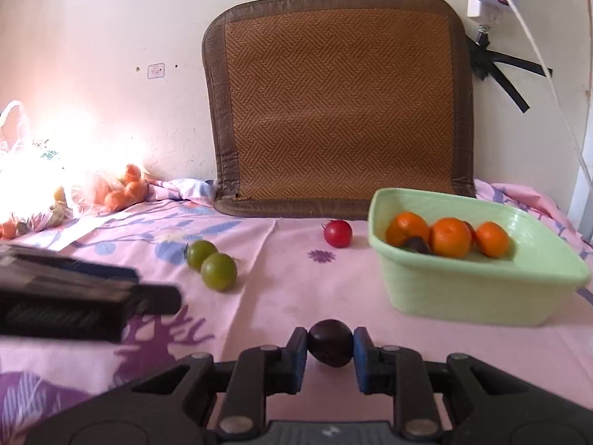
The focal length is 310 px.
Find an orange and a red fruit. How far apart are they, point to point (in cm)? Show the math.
Orange: pixel (493, 240), depth: about 27.4 cm
Red fruit: pixel (339, 231), depth: about 29.2 cm
Offset across the image: about 15.0 cm
Depth offset = 29.2 - 27.4 = 1.8 cm
Straight-line distance = sqrt(offset across the image^2 + depth offset^2) = sqrt(15.0^2 + 1.8^2) = 15.1 cm
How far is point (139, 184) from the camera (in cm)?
42.7
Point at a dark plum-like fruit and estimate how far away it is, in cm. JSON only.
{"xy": [330, 337], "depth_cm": 13.1}
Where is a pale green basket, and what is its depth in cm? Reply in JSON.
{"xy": [521, 289], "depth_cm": 17.0}
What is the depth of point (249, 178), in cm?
44.3
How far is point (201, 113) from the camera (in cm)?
41.1
